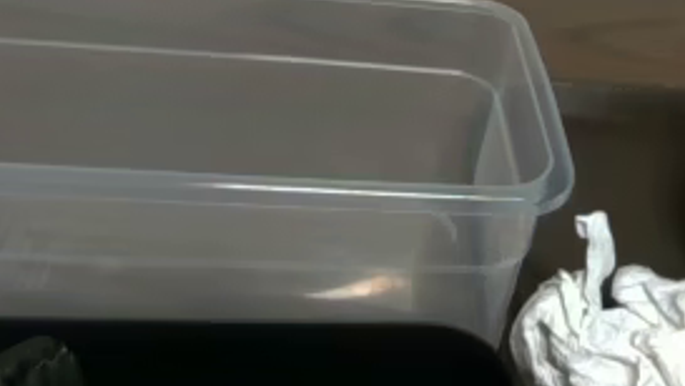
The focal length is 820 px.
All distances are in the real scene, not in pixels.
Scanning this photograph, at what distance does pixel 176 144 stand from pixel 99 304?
11.7 cm

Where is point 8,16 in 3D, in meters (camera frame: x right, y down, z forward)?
(-0.130, -0.071, 0.335)

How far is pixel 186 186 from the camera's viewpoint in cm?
23.0

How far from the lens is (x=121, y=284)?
0.851ft

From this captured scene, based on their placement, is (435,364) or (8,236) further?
(435,364)

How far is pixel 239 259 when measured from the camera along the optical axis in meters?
0.251

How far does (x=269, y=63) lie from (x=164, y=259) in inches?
4.72

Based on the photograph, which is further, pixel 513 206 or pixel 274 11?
pixel 274 11

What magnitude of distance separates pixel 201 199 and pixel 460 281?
83 mm

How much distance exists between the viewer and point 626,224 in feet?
1.211

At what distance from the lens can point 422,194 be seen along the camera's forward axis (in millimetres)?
230

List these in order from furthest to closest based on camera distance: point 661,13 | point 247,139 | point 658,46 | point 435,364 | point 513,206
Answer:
point 661,13, point 658,46, point 247,139, point 435,364, point 513,206

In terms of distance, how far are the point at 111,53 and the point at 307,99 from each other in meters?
0.081

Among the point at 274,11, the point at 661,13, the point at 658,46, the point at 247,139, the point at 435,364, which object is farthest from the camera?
the point at 661,13

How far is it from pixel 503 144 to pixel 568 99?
0.465ft

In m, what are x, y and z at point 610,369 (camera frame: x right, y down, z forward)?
(0.084, 0.055, 0.252)

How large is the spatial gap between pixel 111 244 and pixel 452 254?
0.099 m

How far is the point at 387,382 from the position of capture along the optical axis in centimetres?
27.5

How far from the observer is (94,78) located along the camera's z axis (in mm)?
351

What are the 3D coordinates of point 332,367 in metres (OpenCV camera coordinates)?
(-0.002, 0.055, 0.272)

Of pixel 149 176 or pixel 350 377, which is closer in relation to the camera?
pixel 149 176

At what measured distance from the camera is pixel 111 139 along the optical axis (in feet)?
1.210

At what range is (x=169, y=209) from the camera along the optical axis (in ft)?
0.774
